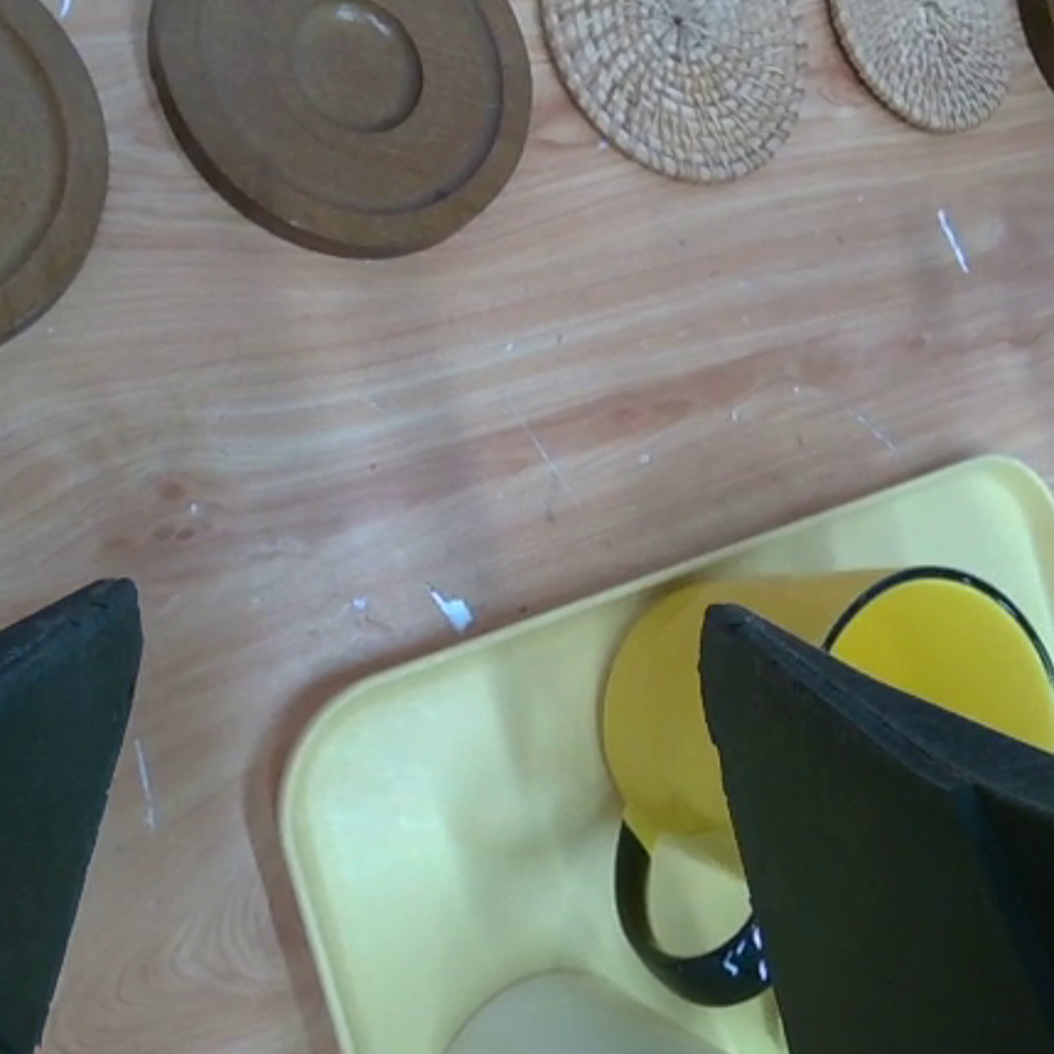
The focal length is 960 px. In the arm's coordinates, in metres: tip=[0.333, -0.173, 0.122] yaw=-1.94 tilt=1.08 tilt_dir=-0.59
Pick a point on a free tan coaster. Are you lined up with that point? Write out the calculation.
Free tan coaster: pixel (922, 8)
Going straight down, the gripper lands at: (262, 627)
Offset right in the image ≈ 0.239 m
Offset up in the image ≈ 0.242 m
Image right, in the arm's axes = (cos(yaw), sin(yaw)) = (cos(-1.94), sin(-1.94)) = (-0.361, -0.933)
Image up, in the arm's axes = (-sin(yaw), cos(yaw)) = (0.933, -0.361)
Move = offset right × image right + offset up × image up = 0.239 × (-0.361, -0.933) + 0.242 × (0.933, -0.361) = (0.140, -0.310) m
New position = tip + move = (0.333, -0.173) + (0.140, -0.310) = (0.473, -0.483) m
Length of the move = √(0.140² + (-0.310)²) = 0.340 m
Lined up (within 0.02 m)? 0.340 ≥ 0.02, so no
